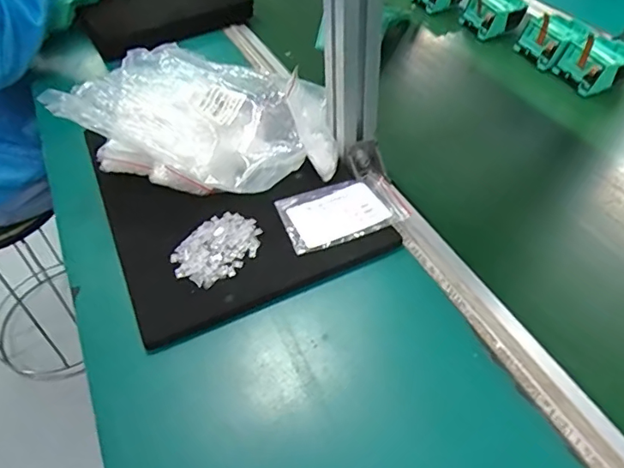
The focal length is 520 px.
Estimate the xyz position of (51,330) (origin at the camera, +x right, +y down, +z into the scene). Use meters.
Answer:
(-0.676, 0.251, 1.355)

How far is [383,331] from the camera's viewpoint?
1.405ft

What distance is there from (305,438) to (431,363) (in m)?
0.114

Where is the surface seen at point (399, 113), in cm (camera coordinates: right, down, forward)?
(14.2, -19.7, 85.1)

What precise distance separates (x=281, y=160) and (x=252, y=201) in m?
0.050

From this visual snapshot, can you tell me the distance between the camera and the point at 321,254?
490 mm

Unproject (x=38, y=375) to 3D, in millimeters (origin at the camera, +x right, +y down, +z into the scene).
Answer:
(-664, 344, 1264)

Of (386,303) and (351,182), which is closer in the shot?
(386,303)

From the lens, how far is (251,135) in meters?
0.565

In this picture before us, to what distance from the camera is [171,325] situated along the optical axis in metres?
0.446

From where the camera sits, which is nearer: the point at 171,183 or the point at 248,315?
the point at 248,315

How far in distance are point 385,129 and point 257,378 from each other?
1.811 feet

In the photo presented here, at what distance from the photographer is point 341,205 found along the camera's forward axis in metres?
0.527

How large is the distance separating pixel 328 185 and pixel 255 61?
326 mm

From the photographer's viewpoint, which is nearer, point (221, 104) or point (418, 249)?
point (418, 249)

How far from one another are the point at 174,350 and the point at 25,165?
622 millimetres

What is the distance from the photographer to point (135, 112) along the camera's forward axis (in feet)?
1.842

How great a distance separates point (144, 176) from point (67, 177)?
0.404 metres

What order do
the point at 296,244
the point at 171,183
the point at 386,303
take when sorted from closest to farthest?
the point at 386,303
the point at 296,244
the point at 171,183

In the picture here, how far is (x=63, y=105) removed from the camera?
1.811ft

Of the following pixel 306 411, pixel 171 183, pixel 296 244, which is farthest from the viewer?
pixel 171 183

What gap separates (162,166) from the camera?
1.753 feet

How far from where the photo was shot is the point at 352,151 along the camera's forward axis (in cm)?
55.9
